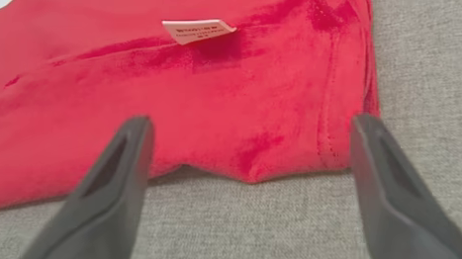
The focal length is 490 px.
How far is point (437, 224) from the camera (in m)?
0.075
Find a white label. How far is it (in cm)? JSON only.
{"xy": [197, 32], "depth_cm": 22.4}
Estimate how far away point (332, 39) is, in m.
0.206
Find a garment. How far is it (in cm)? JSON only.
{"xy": [204, 84], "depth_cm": 22.1}
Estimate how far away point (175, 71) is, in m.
0.234
